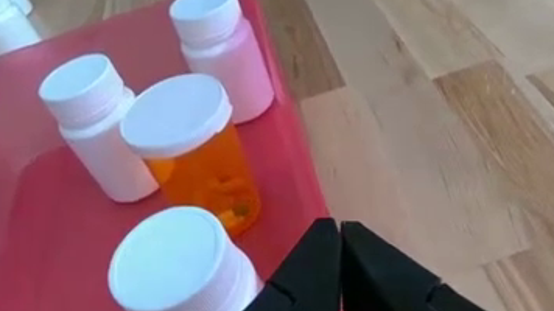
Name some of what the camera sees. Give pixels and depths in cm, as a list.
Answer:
- orange bottle (193,154): 19.9 cm

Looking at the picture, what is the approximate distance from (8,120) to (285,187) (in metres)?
0.18

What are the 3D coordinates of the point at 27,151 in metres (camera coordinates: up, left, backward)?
(0.002, 0.159, -0.327)

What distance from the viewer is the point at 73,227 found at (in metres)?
0.27

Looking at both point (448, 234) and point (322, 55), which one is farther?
point (322, 55)

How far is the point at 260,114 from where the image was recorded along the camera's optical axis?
297 millimetres

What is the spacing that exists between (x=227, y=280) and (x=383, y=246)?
2.60 inches

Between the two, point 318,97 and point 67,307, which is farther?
point 318,97

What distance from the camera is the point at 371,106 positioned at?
0.28 metres

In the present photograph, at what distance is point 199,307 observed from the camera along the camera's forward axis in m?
0.14

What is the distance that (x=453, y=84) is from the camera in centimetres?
27.4

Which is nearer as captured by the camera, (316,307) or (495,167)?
(316,307)

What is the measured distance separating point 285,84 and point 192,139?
0.13 meters

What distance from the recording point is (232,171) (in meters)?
0.22

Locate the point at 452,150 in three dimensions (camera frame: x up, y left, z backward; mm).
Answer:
(3, -85, -241)

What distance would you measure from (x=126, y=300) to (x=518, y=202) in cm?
16.1

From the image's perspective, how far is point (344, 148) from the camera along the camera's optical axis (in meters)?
0.26

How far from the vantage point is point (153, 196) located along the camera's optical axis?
273 mm
